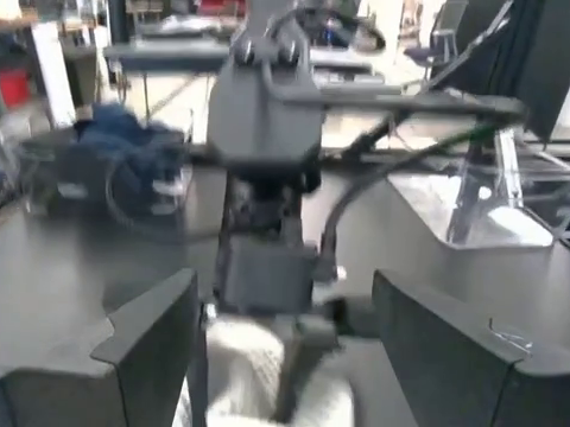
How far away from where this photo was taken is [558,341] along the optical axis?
368 mm

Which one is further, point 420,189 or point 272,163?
point 420,189

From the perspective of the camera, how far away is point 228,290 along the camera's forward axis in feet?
0.645

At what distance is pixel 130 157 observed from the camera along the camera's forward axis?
50.2 centimetres

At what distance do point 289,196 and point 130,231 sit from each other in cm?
33.6

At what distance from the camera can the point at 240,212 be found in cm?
22.7

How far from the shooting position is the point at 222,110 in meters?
0.200

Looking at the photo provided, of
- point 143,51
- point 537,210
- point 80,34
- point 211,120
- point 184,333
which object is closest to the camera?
point 184,333

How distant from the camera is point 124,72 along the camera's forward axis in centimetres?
108.5

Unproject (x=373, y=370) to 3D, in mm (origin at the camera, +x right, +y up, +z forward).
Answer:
(72, -130, 322)

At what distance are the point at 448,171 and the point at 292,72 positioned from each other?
0.539 m

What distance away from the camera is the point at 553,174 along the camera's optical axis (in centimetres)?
45.1

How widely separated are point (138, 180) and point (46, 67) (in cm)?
339.5

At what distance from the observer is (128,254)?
1.470 feet

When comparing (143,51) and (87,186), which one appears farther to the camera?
(143,51)

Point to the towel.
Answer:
(248, 374)

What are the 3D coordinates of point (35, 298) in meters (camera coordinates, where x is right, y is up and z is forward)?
(-0.258, -0.087, 0.372)

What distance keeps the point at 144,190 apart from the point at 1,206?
21.6 cm
